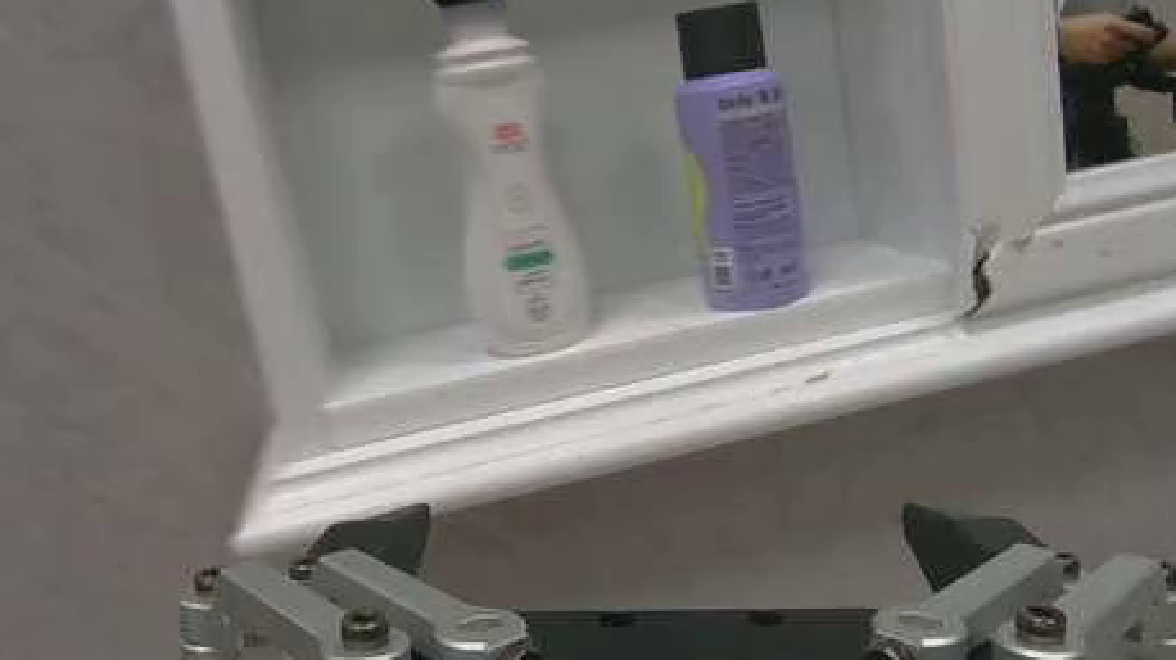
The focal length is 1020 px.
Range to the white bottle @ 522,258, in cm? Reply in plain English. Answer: The image puts the white bottle @ 522,258 at a depth of 39.5 cm.
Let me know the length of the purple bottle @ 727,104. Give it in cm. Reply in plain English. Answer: Lengthwise, the purple bottle @ 727,104 comes in at around 12.0 cm.
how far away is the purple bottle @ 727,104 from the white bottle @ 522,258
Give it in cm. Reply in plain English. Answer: The straight-line distance between the white bottle @ 522,258 and the purple bottle @ 727,104 is 10.0 cm.
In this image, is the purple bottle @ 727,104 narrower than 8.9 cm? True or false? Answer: True.
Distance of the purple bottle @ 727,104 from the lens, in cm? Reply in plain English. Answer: From the viewpoint of this photo, the purple bottle @ 727,104 is 39.6 cm away.
